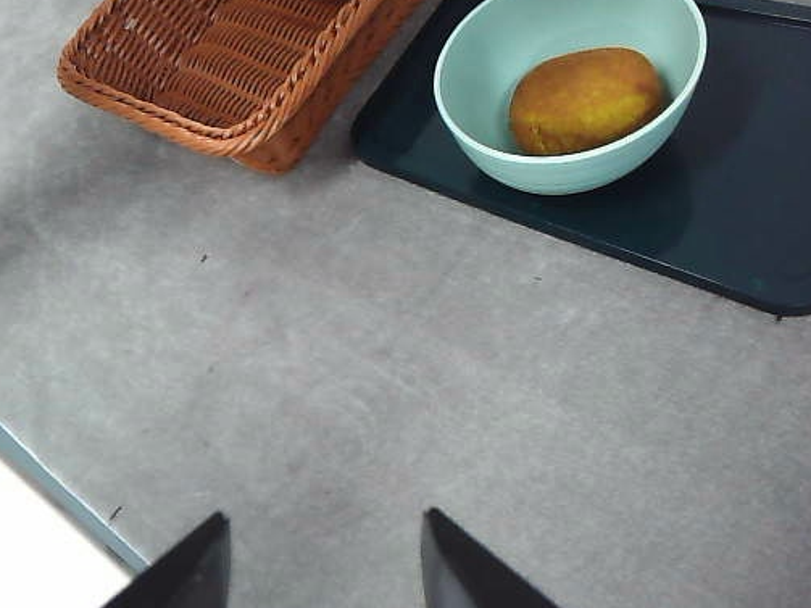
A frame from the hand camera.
The lateral move that lines the hand up with the plate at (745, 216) is 19 cm to the right.
The golden fruit is positioned to the gripper's right.
The left/right displacement of the bowl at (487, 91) relative to the tool tip is 9 cm to the right.
In the gripper's forward direction, the gap from the tips to the golden fruit measures 25 cm.
